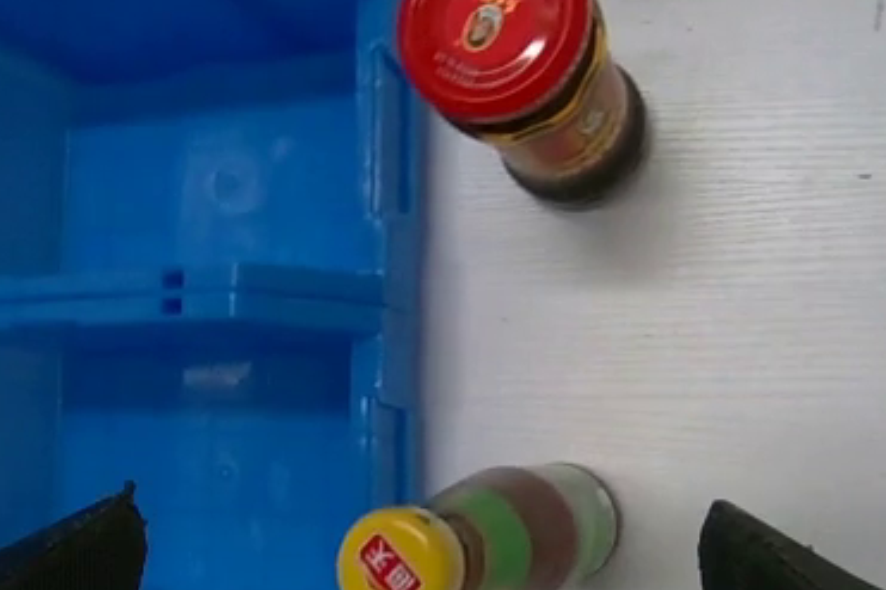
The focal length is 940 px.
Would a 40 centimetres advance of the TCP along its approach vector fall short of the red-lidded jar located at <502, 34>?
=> No
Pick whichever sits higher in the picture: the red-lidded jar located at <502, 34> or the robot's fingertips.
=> The red-lidded jar located at <502, 34>
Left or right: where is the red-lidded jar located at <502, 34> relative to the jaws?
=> Right
